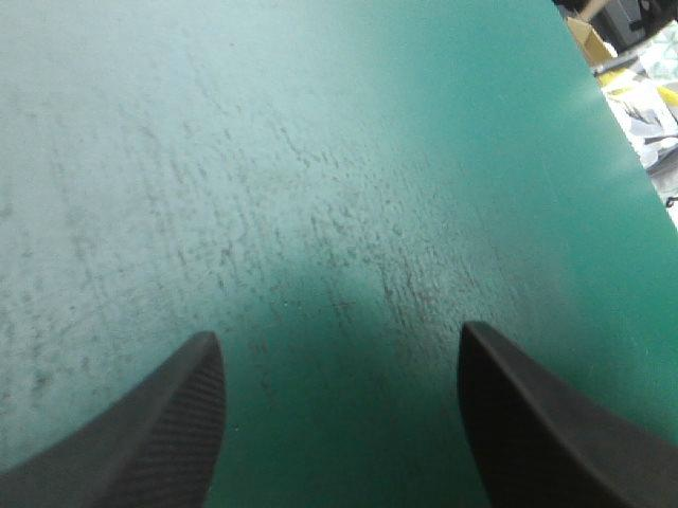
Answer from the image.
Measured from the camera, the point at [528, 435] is 3in away.
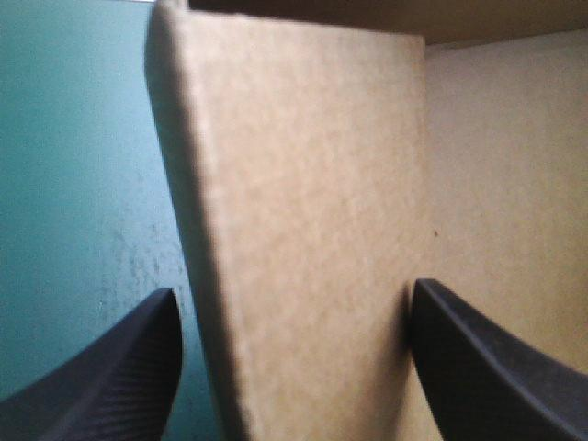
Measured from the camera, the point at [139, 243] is 14in away.
